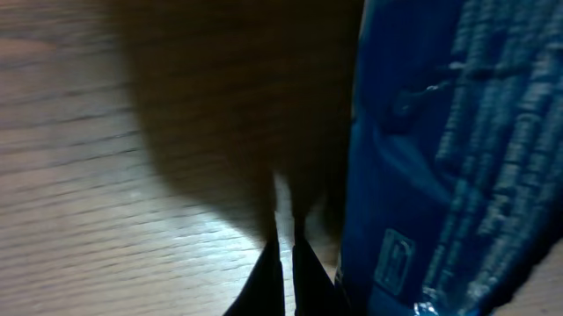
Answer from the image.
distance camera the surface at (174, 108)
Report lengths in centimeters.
The depth is 6.8 centimeters.
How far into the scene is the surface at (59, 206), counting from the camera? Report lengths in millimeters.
It's roughly 78 millimeters from the lens.
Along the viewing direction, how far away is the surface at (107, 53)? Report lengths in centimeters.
That's 6.0 centimeters.
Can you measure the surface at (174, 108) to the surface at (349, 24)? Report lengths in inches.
Around 1.7 inches.
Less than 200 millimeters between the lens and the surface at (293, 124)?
yes
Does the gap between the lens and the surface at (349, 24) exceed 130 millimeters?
no
